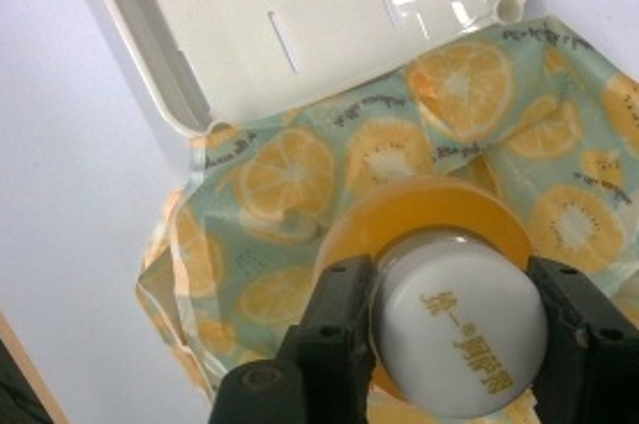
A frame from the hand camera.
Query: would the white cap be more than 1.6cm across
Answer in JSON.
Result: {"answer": true}
